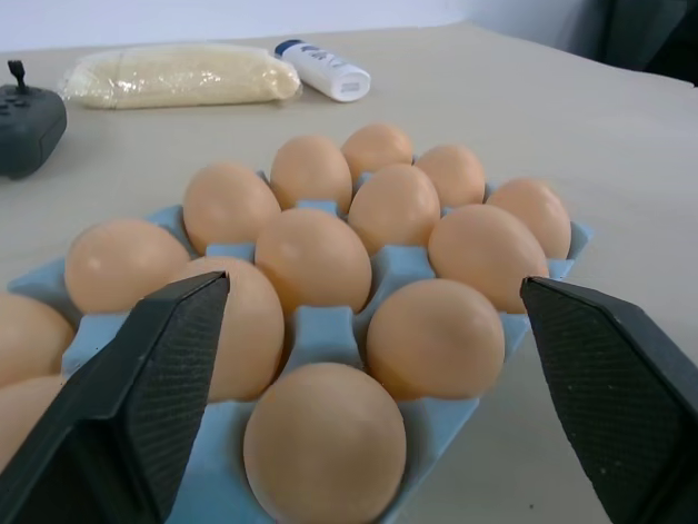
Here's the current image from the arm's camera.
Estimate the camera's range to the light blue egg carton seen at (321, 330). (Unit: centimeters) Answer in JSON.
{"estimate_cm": 13.6}

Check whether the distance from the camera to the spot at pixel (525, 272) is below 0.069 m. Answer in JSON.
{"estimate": false}

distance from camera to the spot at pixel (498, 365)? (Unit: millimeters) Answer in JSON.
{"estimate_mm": 133}

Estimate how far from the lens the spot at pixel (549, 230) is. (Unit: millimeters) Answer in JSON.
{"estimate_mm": 194}

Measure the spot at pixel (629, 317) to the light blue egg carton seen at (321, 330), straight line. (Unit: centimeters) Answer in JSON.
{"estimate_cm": 8.4}

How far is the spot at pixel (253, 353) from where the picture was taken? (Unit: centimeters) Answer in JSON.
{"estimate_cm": 12.6}

